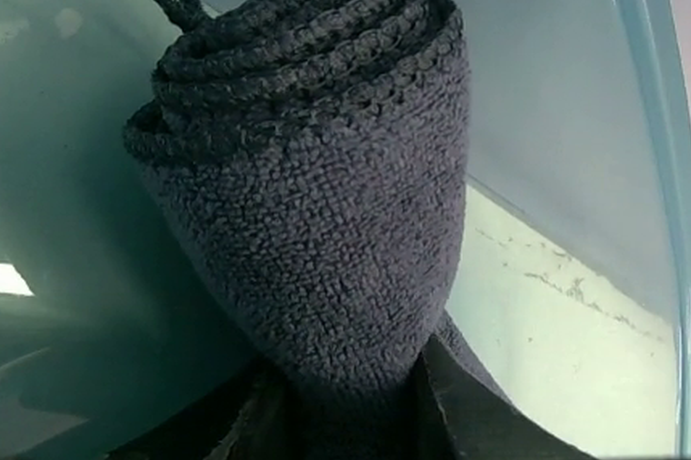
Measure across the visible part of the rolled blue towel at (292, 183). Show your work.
Real span ≈ 4.6 cm
Edges: (180, 242), (467, 93)
Span in the image = √((467 - 180)² + (242 - 93)²) = 323 px
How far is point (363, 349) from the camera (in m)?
0.10
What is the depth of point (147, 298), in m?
0.12
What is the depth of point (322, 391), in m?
0.10
